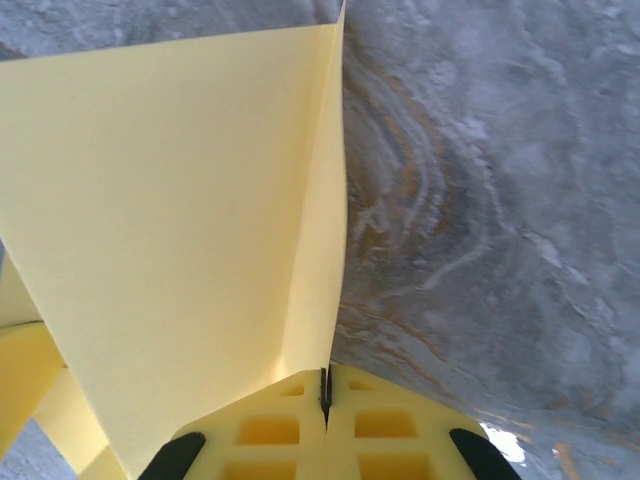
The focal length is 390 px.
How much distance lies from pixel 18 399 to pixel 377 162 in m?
0.122

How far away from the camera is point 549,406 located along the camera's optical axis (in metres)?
0.095

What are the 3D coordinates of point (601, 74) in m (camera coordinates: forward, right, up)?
(0.084, 0.061, 0.036)

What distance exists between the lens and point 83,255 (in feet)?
0.370

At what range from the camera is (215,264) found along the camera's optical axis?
0.116 m

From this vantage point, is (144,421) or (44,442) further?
(44,442)

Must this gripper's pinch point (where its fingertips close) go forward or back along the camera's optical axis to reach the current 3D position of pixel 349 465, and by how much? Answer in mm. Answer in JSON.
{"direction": "back", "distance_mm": 38}

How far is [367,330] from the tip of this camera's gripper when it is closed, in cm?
2.1

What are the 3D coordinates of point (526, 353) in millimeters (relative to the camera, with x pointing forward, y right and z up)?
(95, 50, -28)

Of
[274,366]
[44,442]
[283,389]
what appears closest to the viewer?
[283,389]

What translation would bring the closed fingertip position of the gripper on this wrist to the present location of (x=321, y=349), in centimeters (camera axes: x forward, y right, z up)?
(1.9, -0.1, 0.4)

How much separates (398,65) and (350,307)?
64 millimetres

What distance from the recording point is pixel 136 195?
109 millimetres

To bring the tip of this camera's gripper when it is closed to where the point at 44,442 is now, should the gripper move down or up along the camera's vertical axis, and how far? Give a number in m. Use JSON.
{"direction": "down", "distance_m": 0.046}

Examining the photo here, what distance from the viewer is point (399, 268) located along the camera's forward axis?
10.2 cm

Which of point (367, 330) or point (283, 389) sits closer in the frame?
point (283, 389)

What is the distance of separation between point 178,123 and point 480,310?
0.093 m

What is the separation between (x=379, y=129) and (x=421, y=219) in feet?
0.083

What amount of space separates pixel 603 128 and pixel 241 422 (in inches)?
3.78

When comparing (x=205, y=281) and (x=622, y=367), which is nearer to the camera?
(x=622, y=367)

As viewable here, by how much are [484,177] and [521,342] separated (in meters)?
0.041

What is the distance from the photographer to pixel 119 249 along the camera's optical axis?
0.113 metres

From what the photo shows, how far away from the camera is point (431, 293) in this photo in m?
0.100

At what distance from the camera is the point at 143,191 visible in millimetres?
109

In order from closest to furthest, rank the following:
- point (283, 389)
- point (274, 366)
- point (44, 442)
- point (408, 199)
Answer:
point (283, 389) < point (408, 199) < point (274, 366) < point (44, 442)

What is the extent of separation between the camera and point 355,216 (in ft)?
0.343

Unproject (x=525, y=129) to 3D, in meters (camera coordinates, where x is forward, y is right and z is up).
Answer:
(0.089, 0.047, 0.026)
